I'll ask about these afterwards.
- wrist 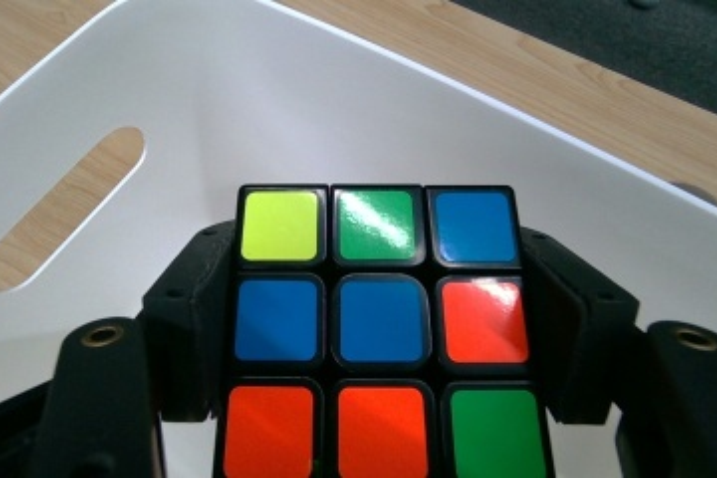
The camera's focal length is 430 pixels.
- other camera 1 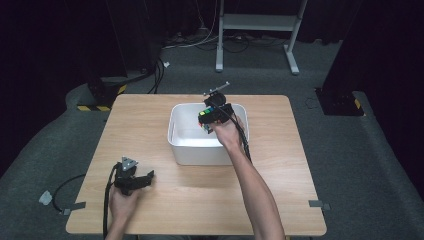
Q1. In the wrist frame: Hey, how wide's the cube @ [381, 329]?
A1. Approx. 1.7 cm

